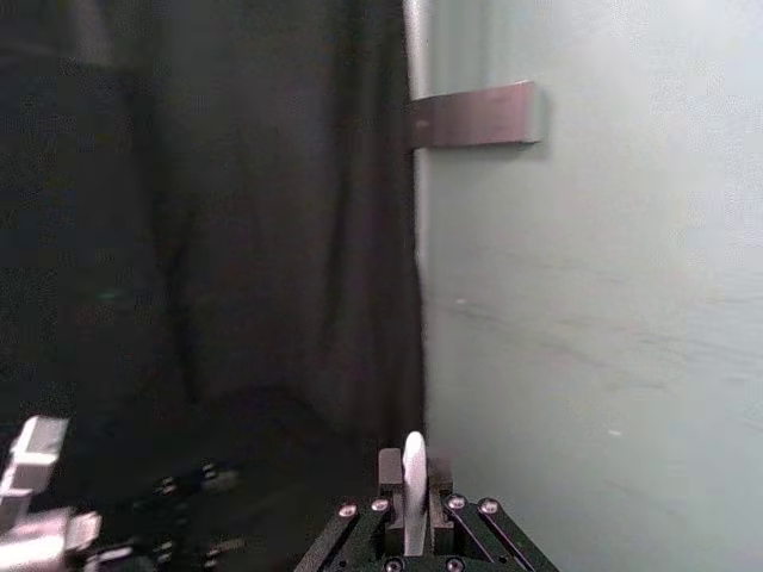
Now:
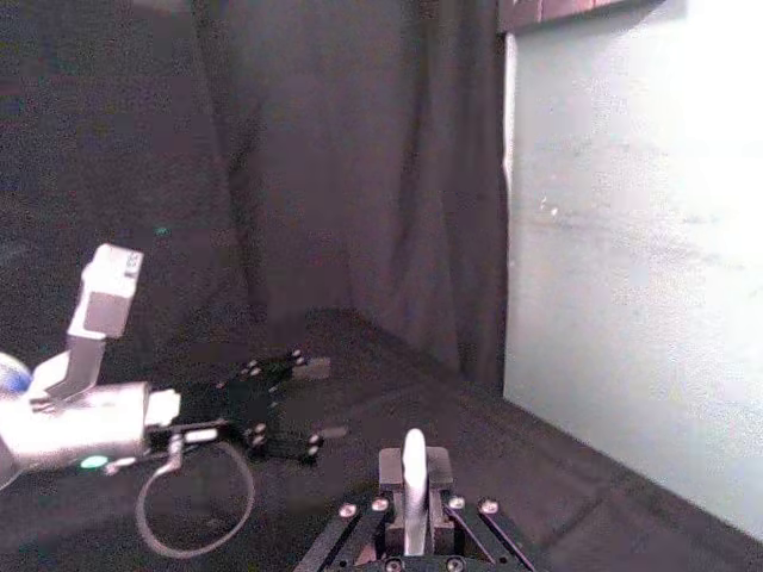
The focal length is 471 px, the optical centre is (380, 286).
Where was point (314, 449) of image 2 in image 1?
[212, 562]
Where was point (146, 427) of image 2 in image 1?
[65, 551]
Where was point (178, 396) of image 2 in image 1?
[98, 517]
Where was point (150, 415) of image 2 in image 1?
[71, 538]
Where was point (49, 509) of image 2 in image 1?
out of view
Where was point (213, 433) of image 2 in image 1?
[127, 550]
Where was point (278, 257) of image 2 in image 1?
[212, 342]
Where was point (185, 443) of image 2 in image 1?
[100, 562]
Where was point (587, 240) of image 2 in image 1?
[487, 328]
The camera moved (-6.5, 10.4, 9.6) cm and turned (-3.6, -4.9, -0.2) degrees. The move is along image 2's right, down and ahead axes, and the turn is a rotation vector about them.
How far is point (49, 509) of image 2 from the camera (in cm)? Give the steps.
Same point in image 1: out of view, so can't triangulate
Estimated depth ≈ 45.9 cm
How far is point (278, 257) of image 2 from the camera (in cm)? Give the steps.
Same point in image 1: (212, 342)
Lens distortion: small
With the camera's turn undone = (212, 342) rotated by (3.6, 4.9, 0.2) degrees = (257, 311)
Shift in y = 311 − 257 = 54 px
Pixels from centre = 311 − 286 = 25 px
Depth = (focal length × move down − pixels from centre × move ahead) ÷ shift = (471 × 10.4 − 25 × 9.6) ÷ 54 = (4898.4 − 240) ÷ 54 = 4658.4 ÷ 54 = 86.3 cm
